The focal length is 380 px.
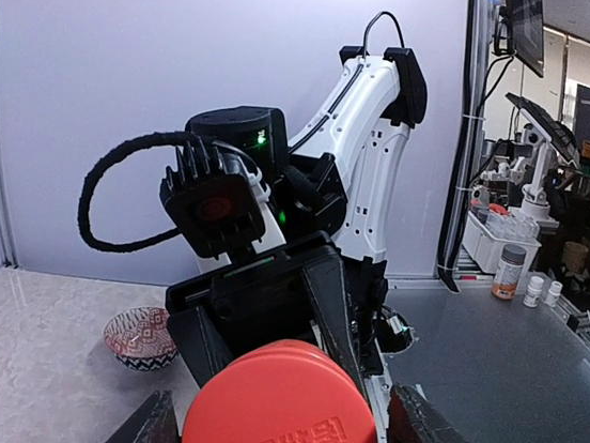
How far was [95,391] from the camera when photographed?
415mm

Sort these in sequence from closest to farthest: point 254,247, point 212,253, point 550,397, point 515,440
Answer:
point 212,253 → point 254,247 → point 515,440 → point 550,397

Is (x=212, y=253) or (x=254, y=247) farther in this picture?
(x=254, y=247)

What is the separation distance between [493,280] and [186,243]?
688 millimetres

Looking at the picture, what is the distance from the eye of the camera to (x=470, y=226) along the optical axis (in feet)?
2.946

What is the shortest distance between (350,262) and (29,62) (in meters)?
0.745

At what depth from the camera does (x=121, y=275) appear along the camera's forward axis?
2.537 feet

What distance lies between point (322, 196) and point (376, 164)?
0.196m

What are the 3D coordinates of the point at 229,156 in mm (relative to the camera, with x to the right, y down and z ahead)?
(-27, -27, 152)

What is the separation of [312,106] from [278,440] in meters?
0.651

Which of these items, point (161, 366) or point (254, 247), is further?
point (161, 366)

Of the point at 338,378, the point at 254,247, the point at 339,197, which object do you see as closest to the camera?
the point at 338,378

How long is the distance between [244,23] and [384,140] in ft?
1.175

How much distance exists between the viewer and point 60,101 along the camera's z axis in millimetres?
638

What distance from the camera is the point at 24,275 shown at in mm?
657

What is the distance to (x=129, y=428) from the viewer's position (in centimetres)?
7.0

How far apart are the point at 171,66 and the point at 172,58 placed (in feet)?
0.054

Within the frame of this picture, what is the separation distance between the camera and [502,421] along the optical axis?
1.317 feet

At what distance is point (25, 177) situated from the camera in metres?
0.686

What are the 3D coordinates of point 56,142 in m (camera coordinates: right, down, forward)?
(-0.496, -0.165, 0.666)

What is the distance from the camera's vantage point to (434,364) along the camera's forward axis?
52.2cm

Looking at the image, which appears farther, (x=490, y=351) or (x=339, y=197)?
(x=490, y=351)

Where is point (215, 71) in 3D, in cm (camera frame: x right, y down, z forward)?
(-14.3, -27.4, 64.2)
